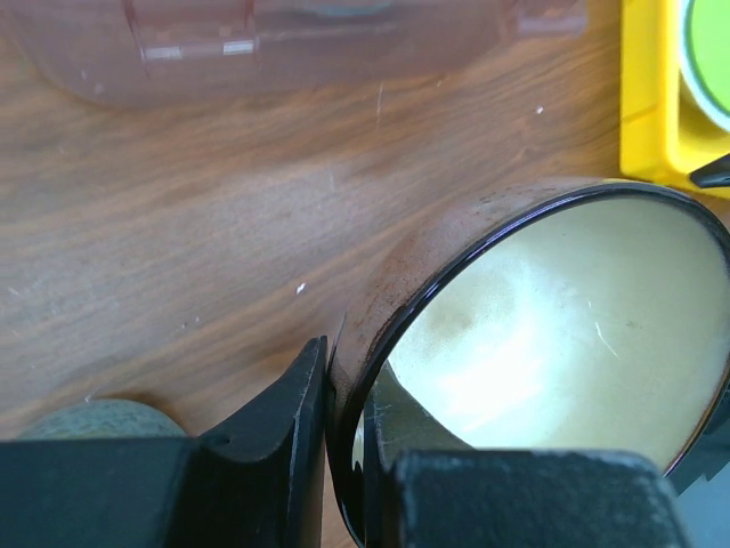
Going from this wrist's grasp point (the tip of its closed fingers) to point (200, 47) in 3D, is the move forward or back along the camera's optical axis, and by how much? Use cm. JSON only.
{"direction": "forward", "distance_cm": 2.2}

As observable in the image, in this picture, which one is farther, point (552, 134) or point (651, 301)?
point (552, 134)

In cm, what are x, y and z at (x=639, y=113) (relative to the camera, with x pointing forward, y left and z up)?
(41.6, -25.2, 15.5)

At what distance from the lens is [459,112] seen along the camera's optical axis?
1.242ft

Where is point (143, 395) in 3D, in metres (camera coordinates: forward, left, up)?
(0.284, 0.148, -0.076)

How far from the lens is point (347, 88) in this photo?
345mm

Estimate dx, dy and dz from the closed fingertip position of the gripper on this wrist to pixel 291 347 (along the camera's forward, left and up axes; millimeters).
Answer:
(170, 50, -26)

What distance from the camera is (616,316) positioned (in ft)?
0.521

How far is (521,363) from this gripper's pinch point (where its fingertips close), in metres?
0.072

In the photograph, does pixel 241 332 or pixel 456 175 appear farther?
pixel 456 175

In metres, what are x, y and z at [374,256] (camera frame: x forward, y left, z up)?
(0.345, -0.002, 0.017)

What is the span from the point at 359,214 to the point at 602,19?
337 mm

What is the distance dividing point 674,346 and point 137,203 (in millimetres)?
302

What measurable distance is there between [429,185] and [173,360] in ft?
0.760

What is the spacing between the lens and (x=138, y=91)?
0.293 meters

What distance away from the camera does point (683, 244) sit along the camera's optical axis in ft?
0.425

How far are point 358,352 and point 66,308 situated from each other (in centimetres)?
25.3

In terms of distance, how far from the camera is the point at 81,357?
0.898ft

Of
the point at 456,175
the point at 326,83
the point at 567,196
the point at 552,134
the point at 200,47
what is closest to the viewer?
the point at 567,196

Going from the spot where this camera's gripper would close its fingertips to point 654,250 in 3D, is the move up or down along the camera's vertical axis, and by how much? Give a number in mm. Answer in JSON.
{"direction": "up", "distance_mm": 33}

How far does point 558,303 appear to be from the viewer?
165mm

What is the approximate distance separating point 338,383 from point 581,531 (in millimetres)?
80

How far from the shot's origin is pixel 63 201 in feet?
0.903

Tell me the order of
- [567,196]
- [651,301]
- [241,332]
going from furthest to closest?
[241,332] > [651,301] > [567,196]

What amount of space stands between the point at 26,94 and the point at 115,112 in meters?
0.049

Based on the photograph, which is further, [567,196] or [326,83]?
[326,83]

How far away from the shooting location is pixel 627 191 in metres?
0.105
